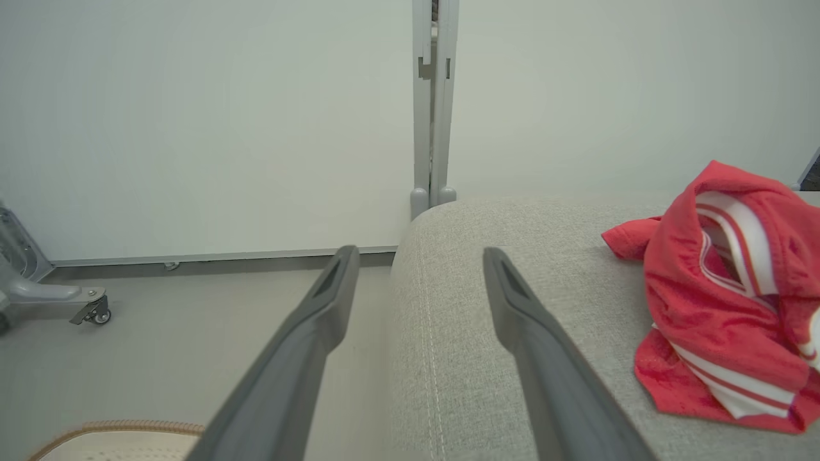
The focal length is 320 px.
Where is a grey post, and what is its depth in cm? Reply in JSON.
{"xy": [432, 95], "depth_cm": 61.8}
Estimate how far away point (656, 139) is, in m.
0.68
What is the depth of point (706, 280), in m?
0.18
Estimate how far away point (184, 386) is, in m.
0.57
